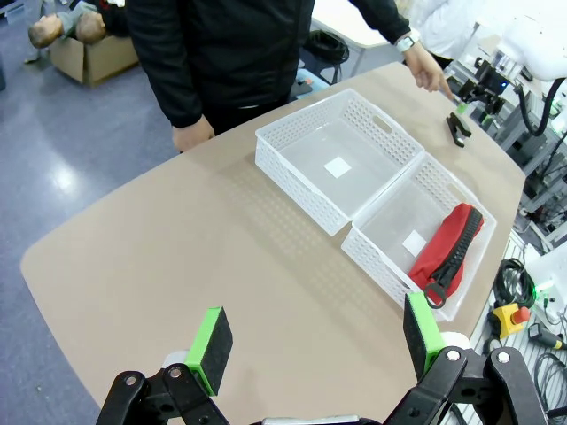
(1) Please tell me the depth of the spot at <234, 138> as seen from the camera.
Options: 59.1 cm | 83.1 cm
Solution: 59.1 cm
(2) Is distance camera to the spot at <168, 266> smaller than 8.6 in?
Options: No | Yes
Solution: No
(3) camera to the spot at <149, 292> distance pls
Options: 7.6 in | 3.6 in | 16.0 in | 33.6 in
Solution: 16.0 in
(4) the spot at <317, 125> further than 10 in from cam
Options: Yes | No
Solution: Yes
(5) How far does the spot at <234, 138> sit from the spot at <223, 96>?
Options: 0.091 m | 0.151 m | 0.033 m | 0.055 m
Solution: 0.151 m
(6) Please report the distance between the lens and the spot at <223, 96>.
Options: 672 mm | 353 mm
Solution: 672 mm
